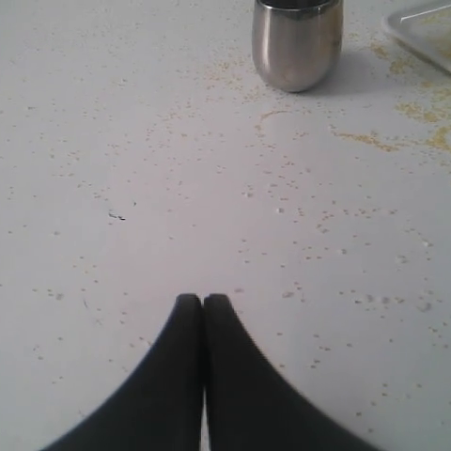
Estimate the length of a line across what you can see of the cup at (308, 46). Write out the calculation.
Actual size ≈ 7.1 cm
Edge pixels: (252, 46), (341, 46)
Apparent size = 341 − 252 = 89 px
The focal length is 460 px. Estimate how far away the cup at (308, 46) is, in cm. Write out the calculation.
Distance from the camera = focal length × actual size ÷ apparent size = 460 × 7.1 ÷ 89 = 36.7 cm
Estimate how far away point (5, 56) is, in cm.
52.5
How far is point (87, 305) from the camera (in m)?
0.278
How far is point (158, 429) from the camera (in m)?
0.063
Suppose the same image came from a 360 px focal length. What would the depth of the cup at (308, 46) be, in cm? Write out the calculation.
Distance from the camera = focal length × actual size ÷ apparent size = 360 × 7.1 ÷ 89 = 28.7 cm
